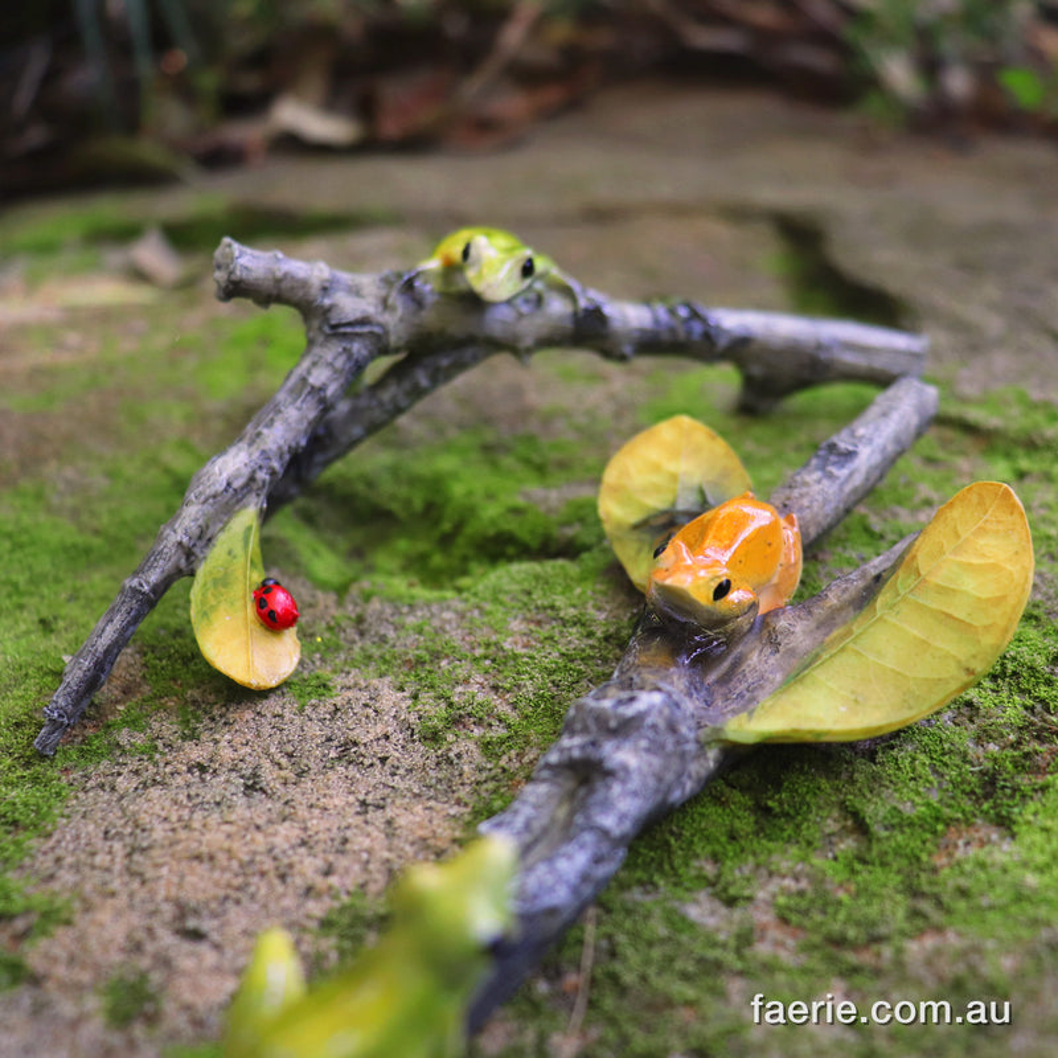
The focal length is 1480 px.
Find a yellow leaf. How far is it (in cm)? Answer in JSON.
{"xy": [913, 630], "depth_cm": 16.6}
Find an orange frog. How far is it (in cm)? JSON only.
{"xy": [728, 565], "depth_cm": 17.2}
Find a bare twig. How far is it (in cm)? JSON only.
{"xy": [425, 365], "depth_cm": 21.6}
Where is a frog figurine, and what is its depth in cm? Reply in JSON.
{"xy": [493, 266], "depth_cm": 19.7}
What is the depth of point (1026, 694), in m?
0.180
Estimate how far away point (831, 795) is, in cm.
16.9
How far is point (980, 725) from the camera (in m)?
0.176
